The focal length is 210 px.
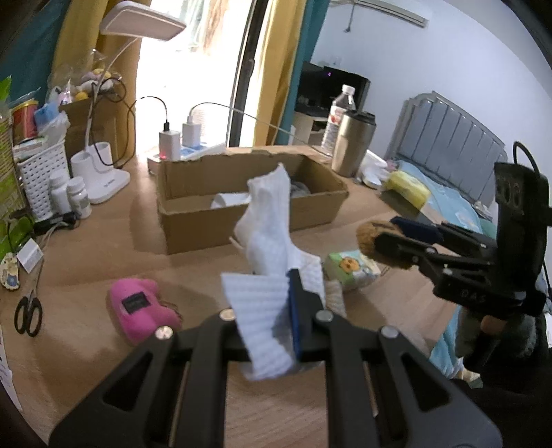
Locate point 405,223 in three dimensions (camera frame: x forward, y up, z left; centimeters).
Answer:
(18.6, -0.1, -13.4)

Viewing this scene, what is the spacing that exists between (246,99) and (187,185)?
113.2 cm

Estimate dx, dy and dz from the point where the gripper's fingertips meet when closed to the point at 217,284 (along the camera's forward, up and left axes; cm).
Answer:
(9.0, -3.2, 6.2)

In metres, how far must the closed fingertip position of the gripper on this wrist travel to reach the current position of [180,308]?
0.12

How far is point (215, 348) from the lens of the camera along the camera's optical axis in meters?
0.06

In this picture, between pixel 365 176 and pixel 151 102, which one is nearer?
pixel 365 176

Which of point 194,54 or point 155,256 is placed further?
point 194,54

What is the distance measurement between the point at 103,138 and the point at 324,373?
51.7 cm

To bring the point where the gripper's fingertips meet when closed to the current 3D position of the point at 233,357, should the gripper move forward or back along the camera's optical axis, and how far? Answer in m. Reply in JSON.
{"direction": "back", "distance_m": 0.061}

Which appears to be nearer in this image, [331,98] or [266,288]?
[266,288]

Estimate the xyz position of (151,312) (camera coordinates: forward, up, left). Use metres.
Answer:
(0.149, -0.077, 0.106)

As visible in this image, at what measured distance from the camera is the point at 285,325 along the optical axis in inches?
3.47

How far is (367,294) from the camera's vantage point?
0.796ft

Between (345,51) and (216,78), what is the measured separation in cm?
132.5

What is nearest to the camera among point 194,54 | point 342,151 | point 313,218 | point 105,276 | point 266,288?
point 266,288

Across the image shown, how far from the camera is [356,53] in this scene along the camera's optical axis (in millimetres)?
1506

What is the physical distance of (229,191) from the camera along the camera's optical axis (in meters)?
0.35

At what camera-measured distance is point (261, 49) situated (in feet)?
2.70

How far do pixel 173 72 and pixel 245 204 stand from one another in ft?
5.85

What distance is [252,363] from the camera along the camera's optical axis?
0.229ft

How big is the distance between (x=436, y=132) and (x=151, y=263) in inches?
96.50

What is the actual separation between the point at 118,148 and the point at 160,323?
456mm

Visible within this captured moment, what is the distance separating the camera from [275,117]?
1076 millimetres

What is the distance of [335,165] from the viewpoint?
1.678 ft

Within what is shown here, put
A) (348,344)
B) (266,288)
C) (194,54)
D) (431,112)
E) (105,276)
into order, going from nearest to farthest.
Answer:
(348,344)
(266,288)
(105,276)
(194,54)
(431,112)

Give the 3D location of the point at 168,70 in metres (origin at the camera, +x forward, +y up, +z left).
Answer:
(1.238, 1.262, 0.875)

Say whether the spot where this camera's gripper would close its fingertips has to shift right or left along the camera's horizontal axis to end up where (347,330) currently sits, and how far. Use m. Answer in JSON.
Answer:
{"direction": "right", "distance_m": 0.028}
